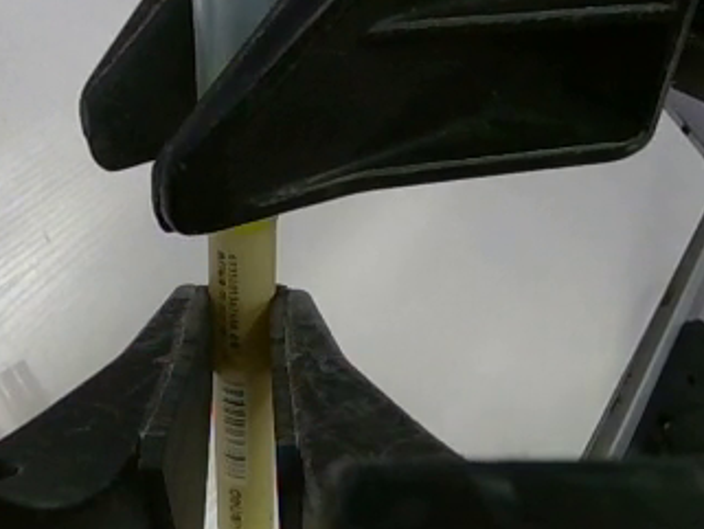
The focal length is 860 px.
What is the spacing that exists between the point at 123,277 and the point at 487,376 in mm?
213

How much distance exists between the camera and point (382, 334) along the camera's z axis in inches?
17.86

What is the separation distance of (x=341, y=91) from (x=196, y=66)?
2.4 cm

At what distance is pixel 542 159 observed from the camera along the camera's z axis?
0.449ft

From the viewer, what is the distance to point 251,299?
0.434ft

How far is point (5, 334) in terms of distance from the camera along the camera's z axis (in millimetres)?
343

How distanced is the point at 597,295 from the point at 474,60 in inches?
17.91

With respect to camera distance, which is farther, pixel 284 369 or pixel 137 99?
pixel 137 99

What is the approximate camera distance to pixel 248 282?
5.19 inches

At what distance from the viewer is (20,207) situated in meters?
0.36

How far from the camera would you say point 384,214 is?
0.48 metres

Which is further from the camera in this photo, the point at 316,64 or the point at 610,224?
the point at 610,224

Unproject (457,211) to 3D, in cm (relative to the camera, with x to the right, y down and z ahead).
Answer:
(6.1, -3.2, 51.1)

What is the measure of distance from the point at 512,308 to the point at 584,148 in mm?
381

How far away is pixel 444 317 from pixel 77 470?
41.7 centimetres

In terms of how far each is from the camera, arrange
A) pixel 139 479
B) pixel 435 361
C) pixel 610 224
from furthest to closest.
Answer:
pixel 610 224
pixel 435 361
pixel 139 479

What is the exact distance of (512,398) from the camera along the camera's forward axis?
492 millimetres

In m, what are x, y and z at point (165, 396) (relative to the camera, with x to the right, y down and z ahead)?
(-0.021, 0.014, 0.094)

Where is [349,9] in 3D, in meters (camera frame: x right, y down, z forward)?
(0.000, -0.033, 0.108)

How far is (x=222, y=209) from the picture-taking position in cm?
11.4

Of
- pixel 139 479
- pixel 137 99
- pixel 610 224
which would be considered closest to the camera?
pixel 139 479

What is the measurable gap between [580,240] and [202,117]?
48.8cm

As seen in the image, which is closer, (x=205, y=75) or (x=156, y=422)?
(x=156, y=422)
